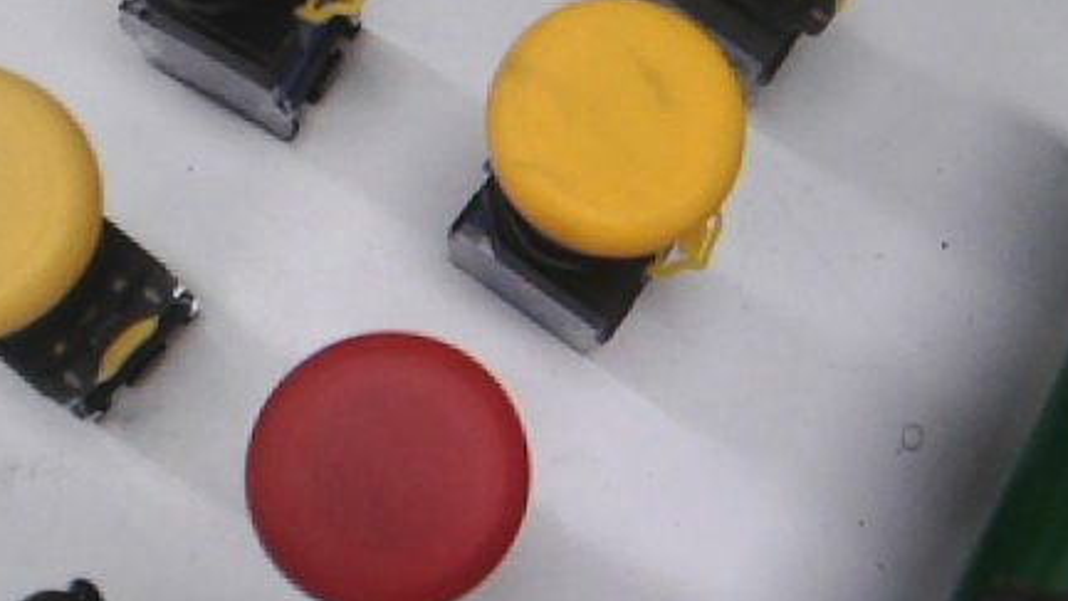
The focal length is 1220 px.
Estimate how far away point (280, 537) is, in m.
0.16
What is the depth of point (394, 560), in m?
0.16
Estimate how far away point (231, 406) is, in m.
0.24
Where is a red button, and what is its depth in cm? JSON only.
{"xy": [389, 458], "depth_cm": 16.4}
